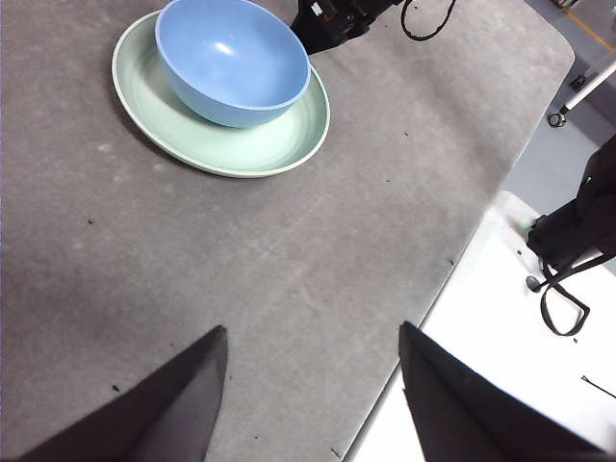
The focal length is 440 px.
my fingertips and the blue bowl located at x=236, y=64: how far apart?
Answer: Around 0.389 m, I'd say.
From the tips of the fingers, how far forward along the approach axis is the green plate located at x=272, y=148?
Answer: The green plate is 0.318 m ahead.
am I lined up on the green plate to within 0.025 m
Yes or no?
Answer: No.
